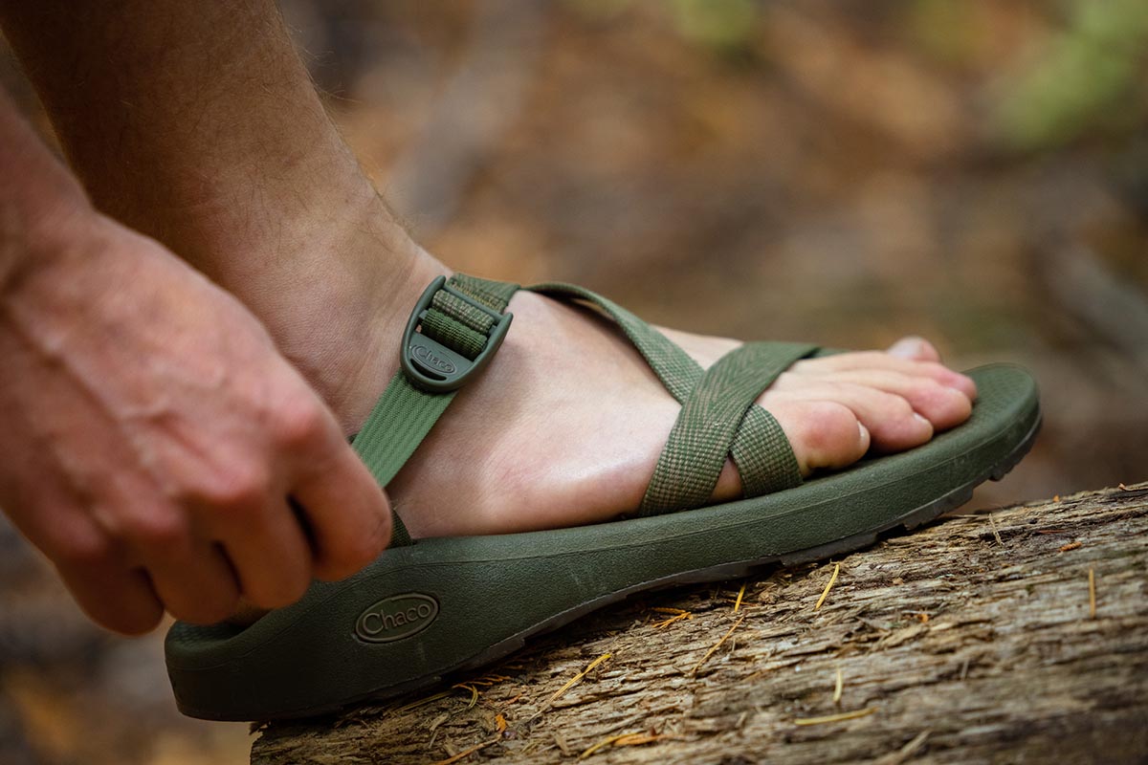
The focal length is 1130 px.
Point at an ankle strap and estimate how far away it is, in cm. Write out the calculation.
Pixel: (432, 371)
Opposite edges: (391, 545), (483, 279)
Size in pixels = √((483 - 391)² + (545 - 279)²) = 281 px
Physical size ≈ 8.9 cm
Depth = focal length · physical size / size in pixels = 1130 · 8.9 / 281 = 35.8 cm
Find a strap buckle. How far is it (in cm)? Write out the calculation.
Pixel: (440, 357)
Opposite edges: (408, 379), (489, 306)
Size in pixels = √((489 - 408)² + (379 - 306)²) = 109 px
Physical size ≈ 3.4 cm
Depth = focal length · physical size / size in pixels = 1130 · 3.4 / 109 = 35.2 cm
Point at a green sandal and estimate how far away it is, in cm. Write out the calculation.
Pixel: (573, 564)
Opposite edges: (166, 647), (1034, 385)
Size in pixels = √((1034 - 166)² + (647 - 385)²) = 907 px
Physical size ≈ 27.9 cm
Depth = focal length · physical size / size in pixels = 1130 · 27.9 / 907 = 34.8 cm
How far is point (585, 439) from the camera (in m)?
0.365
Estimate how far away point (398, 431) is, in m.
0.346
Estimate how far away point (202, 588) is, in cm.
26.7
